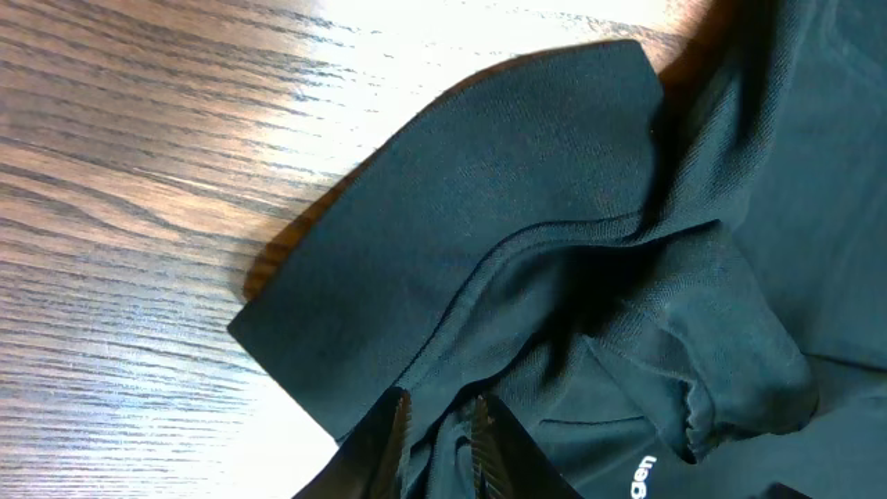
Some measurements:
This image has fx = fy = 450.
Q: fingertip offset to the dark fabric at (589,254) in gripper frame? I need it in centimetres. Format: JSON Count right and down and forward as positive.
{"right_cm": 5.2, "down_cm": -0.1, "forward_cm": 7.3}
